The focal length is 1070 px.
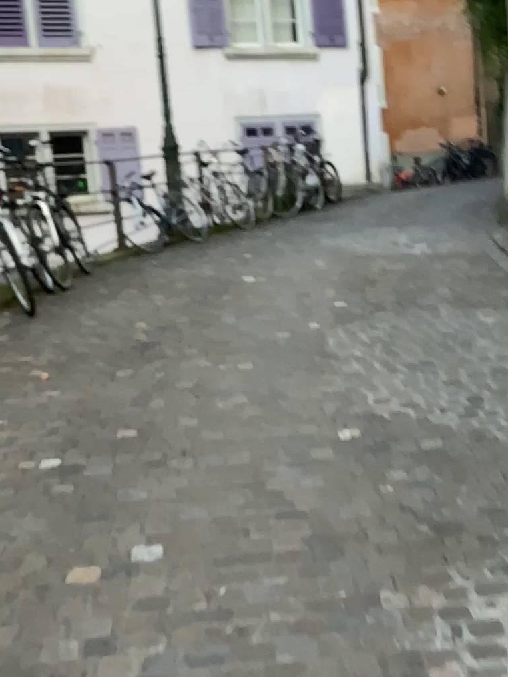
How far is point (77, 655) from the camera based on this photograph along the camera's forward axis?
106 inches

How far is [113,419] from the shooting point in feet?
15.3

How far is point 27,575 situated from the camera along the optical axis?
3166mm

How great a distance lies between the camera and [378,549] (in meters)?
3.17

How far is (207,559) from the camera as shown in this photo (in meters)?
3.19

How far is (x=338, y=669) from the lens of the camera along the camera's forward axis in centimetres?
253

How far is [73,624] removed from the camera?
284 centimetres

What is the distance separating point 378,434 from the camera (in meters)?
4.22

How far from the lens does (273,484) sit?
378 cm
